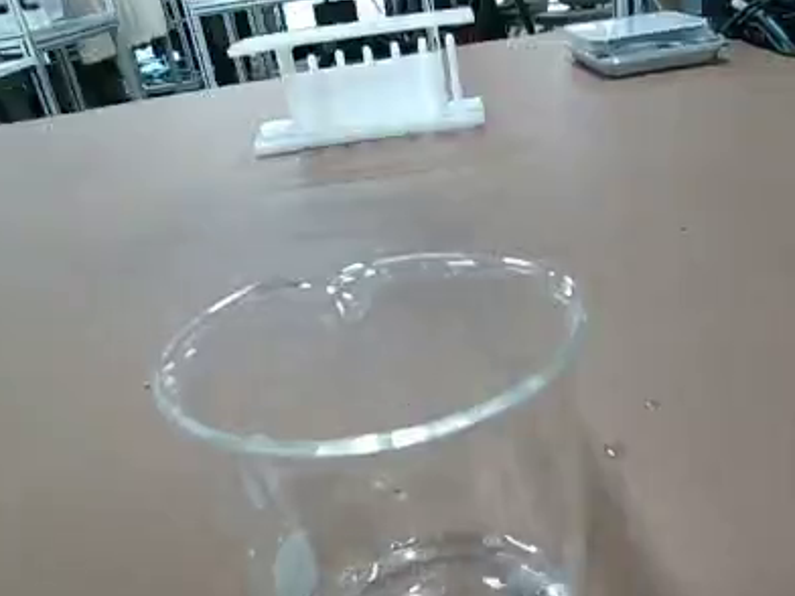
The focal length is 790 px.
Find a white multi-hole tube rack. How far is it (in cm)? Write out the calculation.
Location: (400, 94)
Opposite edges: (348, 24), (364, 138)
Size in the image = √((364 − 348)² + (138 − 24)²) = 115 px
Actual size ≈ 10.1 cm
Depth = focal length × actual size ÷ size in the image = 790 × 10.1 ÷ 115 = 69.4 cm
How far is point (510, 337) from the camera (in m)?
0.347
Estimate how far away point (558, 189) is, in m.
0.531
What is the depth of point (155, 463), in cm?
29.5
